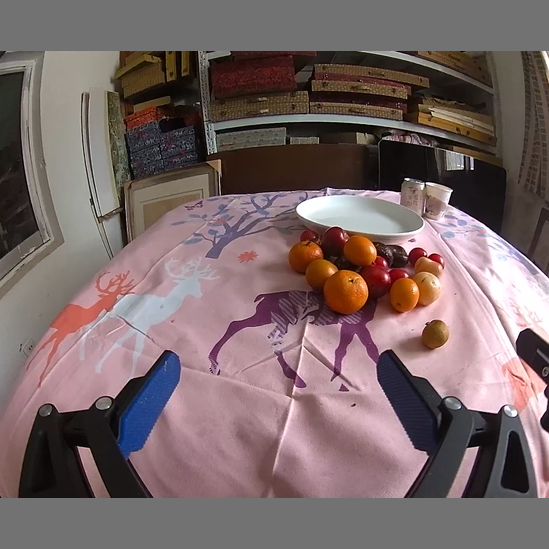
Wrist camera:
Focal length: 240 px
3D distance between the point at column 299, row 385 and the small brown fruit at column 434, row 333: 14 cm
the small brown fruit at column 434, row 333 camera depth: 18 cm
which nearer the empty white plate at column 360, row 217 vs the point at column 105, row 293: the point at column 105, row 293
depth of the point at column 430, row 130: 100 cm
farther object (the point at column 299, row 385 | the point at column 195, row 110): the point at column 195, row 110
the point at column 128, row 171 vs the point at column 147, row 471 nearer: the point at column 147, row 471
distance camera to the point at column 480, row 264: 31 cm
